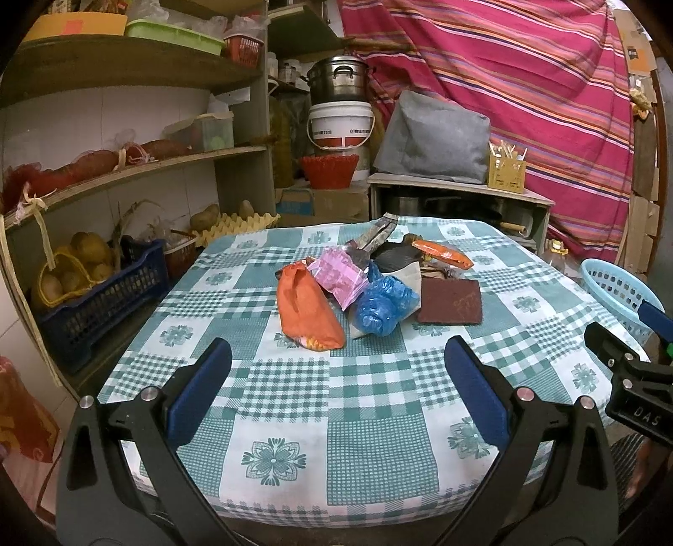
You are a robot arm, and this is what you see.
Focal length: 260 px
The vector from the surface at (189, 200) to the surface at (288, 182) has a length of forty-three centimetres.
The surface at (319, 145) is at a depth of one hundred seven centimetres.
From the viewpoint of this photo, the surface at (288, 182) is one hundred six centimetres away.
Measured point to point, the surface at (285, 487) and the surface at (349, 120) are one hundred seventeen centimetres apart.
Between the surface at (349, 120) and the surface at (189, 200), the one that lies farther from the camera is the surface at (349, 120).
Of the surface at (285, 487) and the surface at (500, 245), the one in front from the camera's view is the surface at (285, 487).
